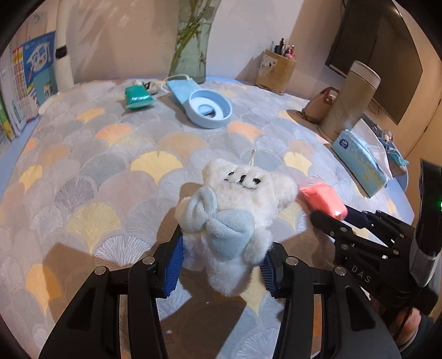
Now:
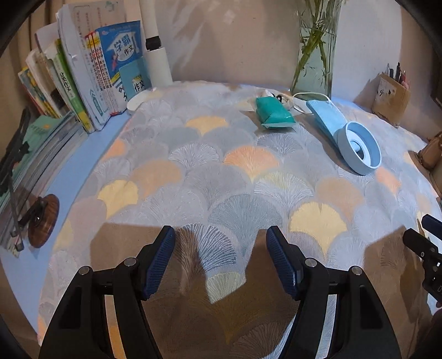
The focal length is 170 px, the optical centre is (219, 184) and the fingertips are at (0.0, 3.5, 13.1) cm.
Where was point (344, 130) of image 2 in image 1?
[188, 97]
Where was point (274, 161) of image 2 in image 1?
[130, 131]
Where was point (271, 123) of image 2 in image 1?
[131, 104]
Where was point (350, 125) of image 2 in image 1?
[198, 92]
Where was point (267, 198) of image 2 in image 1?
[117, 154]
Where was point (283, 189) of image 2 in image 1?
[130, 147]
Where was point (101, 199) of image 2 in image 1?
[21, 182]
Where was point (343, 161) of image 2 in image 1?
[191, 121]
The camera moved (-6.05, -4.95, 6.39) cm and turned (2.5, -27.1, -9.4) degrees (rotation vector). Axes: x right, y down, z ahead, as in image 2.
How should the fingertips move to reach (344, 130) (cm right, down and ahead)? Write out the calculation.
In image 1: (188, 97)
Lens distortion: too large to triangulate
Depth ≈ 14.8 cm
Right of the camera ≈ 14.2 cm
Down from the camera ≈ -6.1 cm
Offset = (right, down, depth) - fingertips = (14.2, -6.1, 14.8) - (0.0, 3.5, 13.1) = (14.2, -9.6, 1.7) cm
Between the fingers? no
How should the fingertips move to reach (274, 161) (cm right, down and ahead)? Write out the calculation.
In image 1: (130, 131)
Lens distortion: too large to triangulate
Depth ≈ 16.4 cm
Right of the camera ≈ 5.6 cm
Down from the camera ≈ -2.3 cm
Offset = (right, down, depth) - fingertips = (5.6, -2.3, 16.4) - (0.0, 3.5, 13.1) = (5.6, -5.8, 3.3) cm
Between the fingers? no
